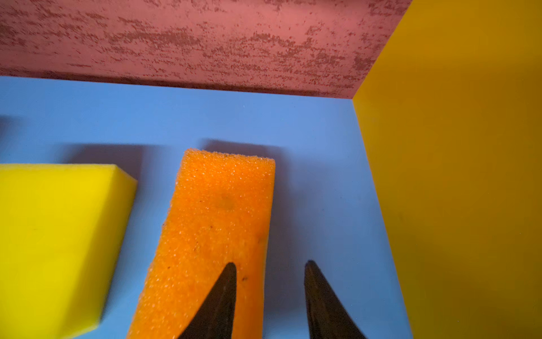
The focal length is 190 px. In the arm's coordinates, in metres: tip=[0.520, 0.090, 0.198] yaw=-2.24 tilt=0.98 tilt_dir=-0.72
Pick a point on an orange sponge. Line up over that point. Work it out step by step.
Orange sponge: pixel (215, 230)
Spot straight below the gripper: (263, 274)
Error right in the image ~ -0.029 m
Error up in the image ~ 0.023 m
Image right, in the arm's axes = (cos(yaw), sin(yaw)) = (cos(-2.24), sin(-2.24)) = (-0.620, -0.784)
Image up, in the arm's axes = (-sin(yaw), cos(yaw)) = (0.784, -0.620)
Move = error right * image right + error up * image up = -0.029 * (-0.620, -0.784) + 0.023 * (0.784, -0.620) = (0.036, 0.008) m
Target = tip + move = (0.520, 0.090) + (0.036, 0.008) = (0.556, 0.098) m
Distance to move = sqrt(0.036**2 + 0.008**2) = 0.037 m
Lined up to begin with (within 0.02 m)? 0.037 >= 0.02, so no
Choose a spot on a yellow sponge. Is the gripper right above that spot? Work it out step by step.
Yellow sponge: pixel (66, 205)
Spot straight below the gripper: (263, 274)
Error right in the image ~ -0.111 m
Error up in the image ~ 0.033 m
Image right, in the arm's axes = (cos(yaw), sin(yaw)) = (cos(-2.24), sin(-2.24)) = (-0.620, -0.784)
Image up, in the arm's axes = (-sin(yaw), cos(yaw)) = (0.784, -0.620)
Move = error right * image right + error up * image up = -0.111 * (-0.620, -0.784) + 0.033 * (0.784, -0.620) = (0.095, 0.067) m
Target = tip + move = (0.520, 0.090) + (0.095, 0.067) = (0.615, 0.157) m
Distance to move = sqrt(0.095**2 + 0.067**2) = 0.116 m
Lined up (within 0.02 m)? 0.116 >= 0.02, so no
